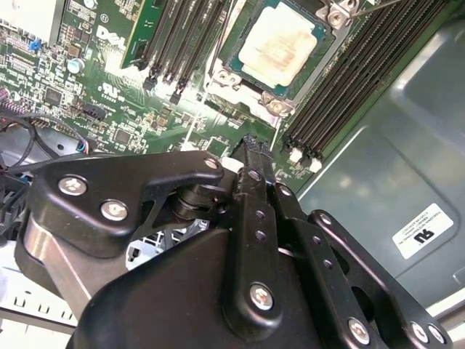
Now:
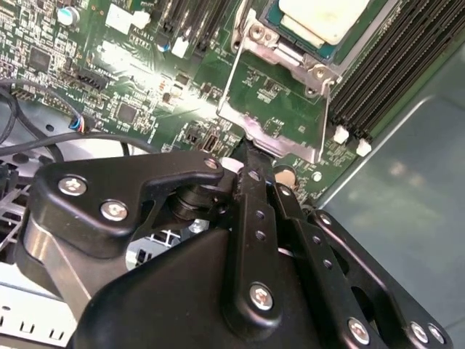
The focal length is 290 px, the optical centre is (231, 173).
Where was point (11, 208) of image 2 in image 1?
hidden
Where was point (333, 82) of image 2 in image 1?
[287, 114]
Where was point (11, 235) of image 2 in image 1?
hidden
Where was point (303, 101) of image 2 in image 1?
[265, 127]
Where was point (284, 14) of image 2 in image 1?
[243, 64]
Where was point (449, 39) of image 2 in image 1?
[378, 81]
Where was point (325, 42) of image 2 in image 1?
[278, 84]
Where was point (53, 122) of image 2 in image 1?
[63, 143]
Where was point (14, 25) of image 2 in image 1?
[34, 72]
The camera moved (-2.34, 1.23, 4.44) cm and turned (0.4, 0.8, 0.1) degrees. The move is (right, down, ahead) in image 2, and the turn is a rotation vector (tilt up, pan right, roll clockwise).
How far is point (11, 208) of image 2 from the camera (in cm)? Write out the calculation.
In image 1: hidden, so can't triangulate
Depth by eye ≈ 19.3 cm
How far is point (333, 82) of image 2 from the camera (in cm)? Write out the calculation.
In image 1: (287, 114)
Lens distortion: small
Without the rotation = (287, 114) rotated by (-0.4, -0.8, -0.1) degrees = (283, 116)
Shift in x = 283 - 333 = -50 px
Pixels from centre = 283 - 231 = 52 px
Depth = (focal length · move right - pixels from centre · move ahead) / shift = (290 · (-2.34) - 52 · 4.44) / (-50) = (-678.6 - 230.88) / (-50) = -909.48 / (-50) = 18.2 cm
